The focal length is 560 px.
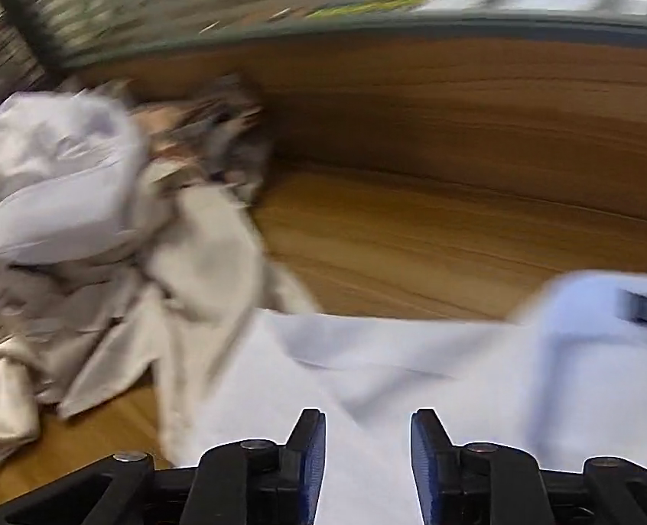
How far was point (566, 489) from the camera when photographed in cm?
8.1

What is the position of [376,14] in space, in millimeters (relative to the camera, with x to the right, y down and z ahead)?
(35, -174, 375)

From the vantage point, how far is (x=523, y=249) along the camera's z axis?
34.5 centimetres

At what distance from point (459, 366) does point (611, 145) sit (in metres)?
0.18

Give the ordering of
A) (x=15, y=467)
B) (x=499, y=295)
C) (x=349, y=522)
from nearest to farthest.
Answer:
(x=349, y=522)
(x=499, y=295)
(x=15, y=467)

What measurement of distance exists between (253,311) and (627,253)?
0.24 m

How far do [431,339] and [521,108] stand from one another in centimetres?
16.8

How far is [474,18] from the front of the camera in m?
0.33

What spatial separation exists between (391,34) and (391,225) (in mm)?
136

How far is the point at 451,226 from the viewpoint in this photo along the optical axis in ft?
1.26

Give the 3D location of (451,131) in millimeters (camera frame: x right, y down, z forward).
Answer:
(90, -94, 397)

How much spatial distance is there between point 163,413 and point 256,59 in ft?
0.99

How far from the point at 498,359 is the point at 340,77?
25.9cm

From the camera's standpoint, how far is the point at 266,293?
386mm

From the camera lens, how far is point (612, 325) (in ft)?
0.85

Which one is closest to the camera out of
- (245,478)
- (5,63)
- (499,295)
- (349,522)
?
(245,478)

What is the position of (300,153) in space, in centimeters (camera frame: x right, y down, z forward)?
(-2.1, -9.8, 51.7)

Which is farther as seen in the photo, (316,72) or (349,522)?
(316,72)

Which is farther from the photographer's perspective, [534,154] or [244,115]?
[244,115]

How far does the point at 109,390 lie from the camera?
403mm

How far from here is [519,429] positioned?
23.9 centimetres

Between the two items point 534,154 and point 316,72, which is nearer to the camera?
point 534,154

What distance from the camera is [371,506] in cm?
25.6
